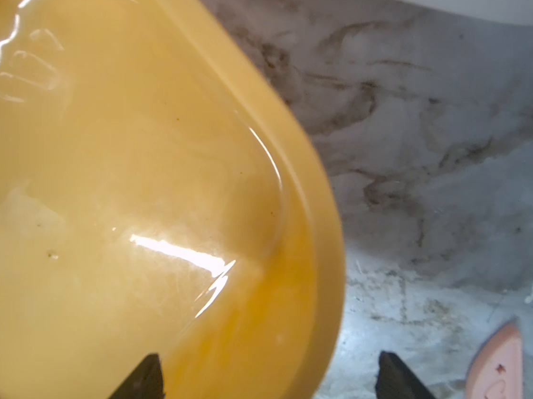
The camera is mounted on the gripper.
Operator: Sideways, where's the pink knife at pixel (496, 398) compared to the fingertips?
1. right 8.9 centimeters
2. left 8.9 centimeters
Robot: 1
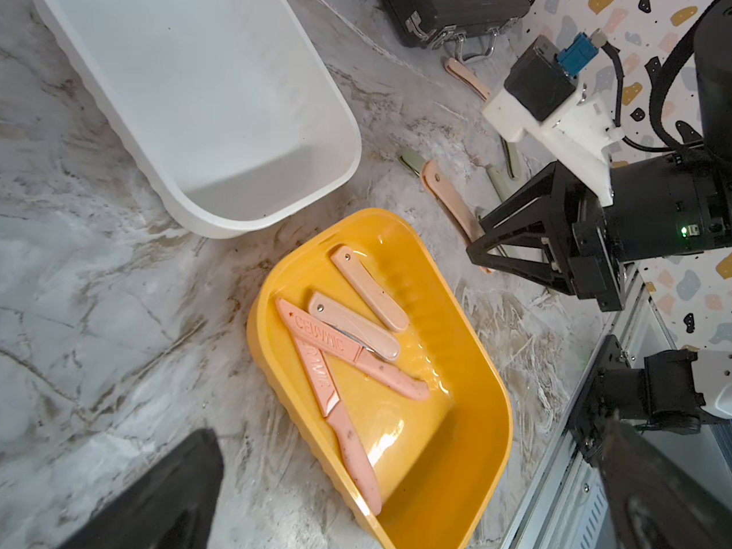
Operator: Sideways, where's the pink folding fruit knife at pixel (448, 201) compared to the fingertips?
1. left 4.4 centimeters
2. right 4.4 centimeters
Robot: 2
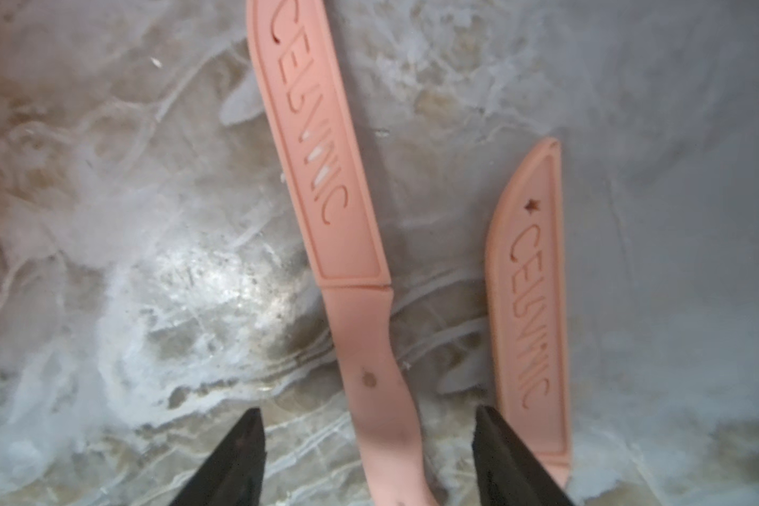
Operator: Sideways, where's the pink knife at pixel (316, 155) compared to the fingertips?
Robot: left 1.5 centimeters
